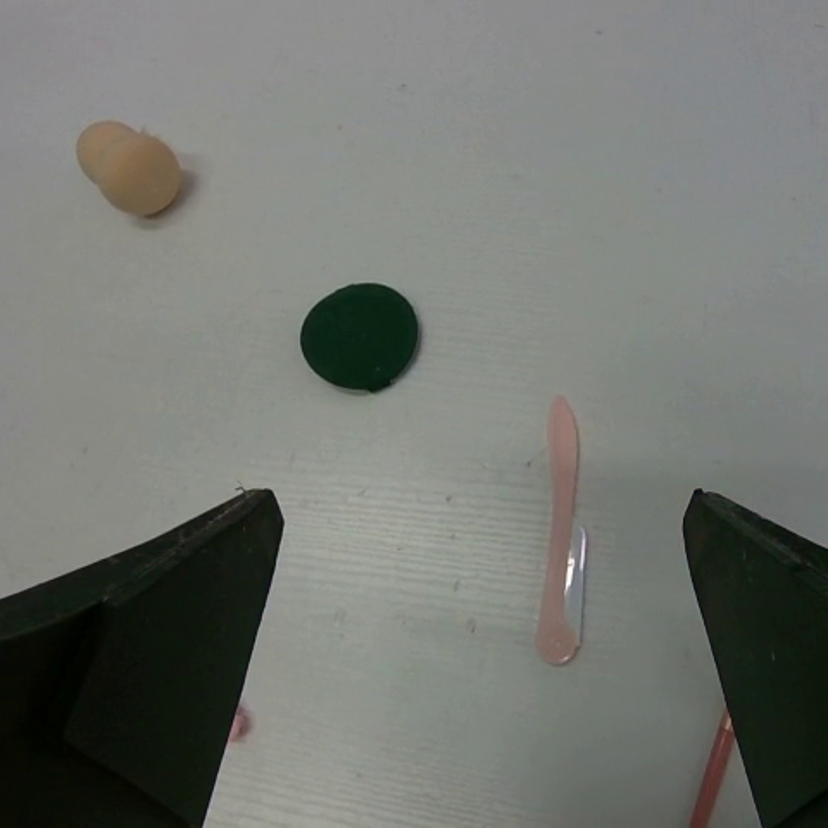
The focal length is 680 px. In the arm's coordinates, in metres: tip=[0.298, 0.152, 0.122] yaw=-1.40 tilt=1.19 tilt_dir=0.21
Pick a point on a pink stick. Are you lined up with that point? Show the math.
Pink stick: pixel (561, 526)
Spot straight below the gripper: (516, 569)
Error right in the image: about 0.018 m
Error up in the image: about 0.016 m
Image right, in the arm's axes = (cos(yaw), sin(yaw)) = (cos(-1.40), sin(-1.40)) = (0.170, -0.985)
Image up, in the arm's axes = (-sin(yaw), cos(yaw)) = (0.985, 0.170)
Move = error right * image right + error up * image up = 0.018 * (0.170, -0.985) + 0.016 * (0.985, 0.170) = (0.019, -0.015) m
Target = tip + move = (0.298, 0.152) + (0.019, -0.015) = (0.317, 0.137) m
Length of the move = sqrt(0.019^2 + (-0.015)^2) = 0.024 m
Lined up (within 0.02 m)? 0.024 >= 0.02, so no
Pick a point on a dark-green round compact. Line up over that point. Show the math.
Dark-green round compact: pixel (359, 337)
Spot straight below the gripper: (516, 569)
Error right in the image: about -0.066 m
Error up in the image: about 0.100 m
Image right, in the arm's axes = (cos(yaw), sin(yaw)) = (cos(-1.40), sin(-1.40)) = (0.170, -0.985)
Image up, in the arm's axes = (-sin(yaw), cos(yaw)) = (0.985, 0.170)
Move = error right * image right + error up * image up = -0.066 * (0.170, -0.985) + 0.100 * (0.985, 0.170) = (0.087, 0.082) m
Target = tip + move = (0.298, 0.152) + (0.087, 0.082) = (0.385, 0.234) m
Length of the move = sqrt(0.087^2 + 0.082^2) = 0.120 m
Lined up to begin with (within 0.02 m)? 0.120 >= 0.02, so no
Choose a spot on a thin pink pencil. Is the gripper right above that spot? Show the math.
Thin pink pencil: pixel (711, 777)
Spot straight below the gripper: (516, 569)
Error right in the image: about 0.067 m
Error up in the image: about -0.072 m
Image right, in the arm's axes = (cos(yaw), sin(yaw)) = (cos(-1.40), sin(-1.40)) = (0.170, -0.985)
Image up, in the arm's axes = (-sin(yaw), cos(yaw)) = (0.985, 0.170)
Move = error right * image right + error up * image up = 0.067 * (0.170, -0.985) + (-0.072) * (0.985, 0.170) = (-0.060, -0.078) m
Target = tip + move = (0.298, 0.152) + (-0.060, -0.078) = (0.238, 0.074) m
Length of the move = sqrt((-0.060)^2 + (-0.078)^2) = 0.098 m
Lined up (within 0.02 m)? 0.098 >= 0.02, so no
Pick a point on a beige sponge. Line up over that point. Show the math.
Beige sponge: pixel (130, 168)
Spot straight below the gripper: (516, 569)
Error right in the image: about -0.175 m
Error up in the image: about 0.182 m
Image right, in the arm's axes = (cos(yaw), sin(yaw)) = (cos(-1.40), sin(-1.40)) = (0.170, -0.985)
Image up, in the arm's axes = (-sin(yaw), cos(yaw)) = (0.985, 0.170)
Move = error right * image right + error up * image up = -0.175 * (0.170, -0.985) + 0.182 * (0.985, 0.170) = (0.150, 0.203) m
Target = tip + move = (0.298, 0.152) + (0.150, 0.203) = (0.448, 0.355) m
Length of the move = sqrt(0.150^2 + 0.203^2) = 0.252 m
Lined up to begin with (within 0.02 m)? 0.252 >= 0.02, so no
